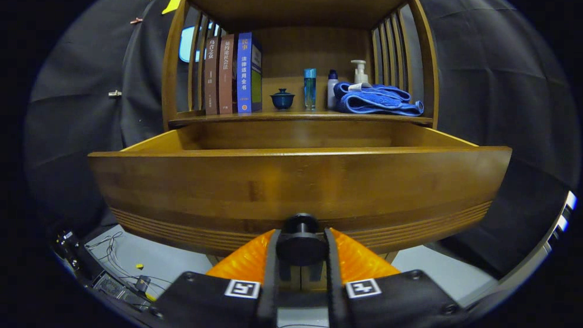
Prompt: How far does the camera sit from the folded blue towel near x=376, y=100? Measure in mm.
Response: Approximately 321 mm.

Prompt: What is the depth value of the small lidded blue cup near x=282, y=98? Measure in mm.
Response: Around 484 mm.

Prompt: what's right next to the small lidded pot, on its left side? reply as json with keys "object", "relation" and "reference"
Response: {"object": "books", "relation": "left of", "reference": "small lidded pot"}

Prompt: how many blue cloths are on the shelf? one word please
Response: one

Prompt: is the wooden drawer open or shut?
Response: pulled open

